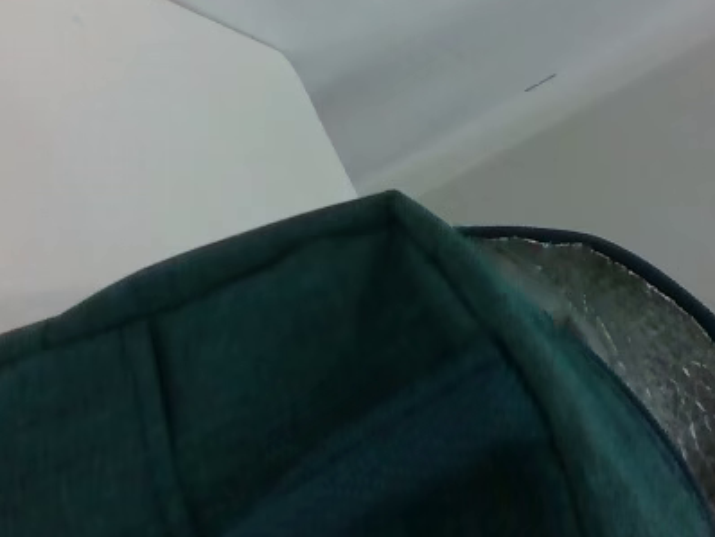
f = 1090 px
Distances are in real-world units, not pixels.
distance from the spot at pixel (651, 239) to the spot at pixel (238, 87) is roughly 942 millimetres
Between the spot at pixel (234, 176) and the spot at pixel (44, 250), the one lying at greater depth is the spot at pixel (234, 176).
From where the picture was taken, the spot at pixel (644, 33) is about 1253 millimetres away.
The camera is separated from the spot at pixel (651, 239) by 1509 millimetres.
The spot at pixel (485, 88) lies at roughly 1182 millimetres from the camera.
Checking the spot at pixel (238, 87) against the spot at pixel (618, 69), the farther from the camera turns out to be the spot at pixel (618, 69).
